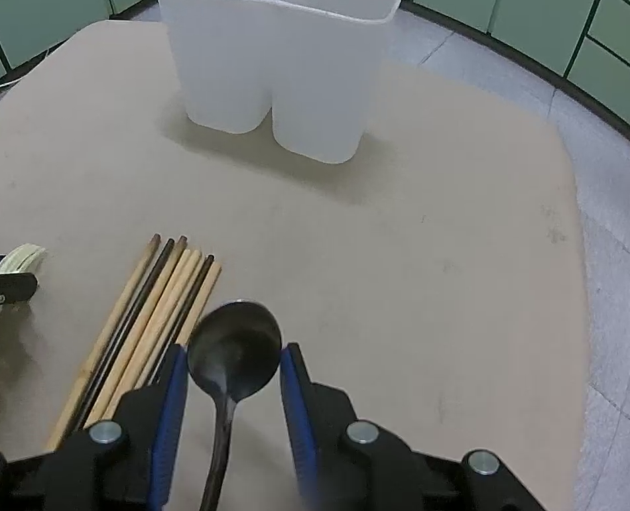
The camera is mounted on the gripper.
- Give me the range from the camera to the white two-compartment holder @ x=276, y=56. Answer in mm.
- roughly 221 millimeters
- How far into the scene is the point at x=339, y=366, counting from the camera in mm?
- roughly 214 millimeters
- the camera and the point at x=571, y=374 less than 96 millimeters apart? Reply YES or NO.
- NO
- Depth reading at the point at x=173, y=297 in mm?
- roughly 220 millimeters
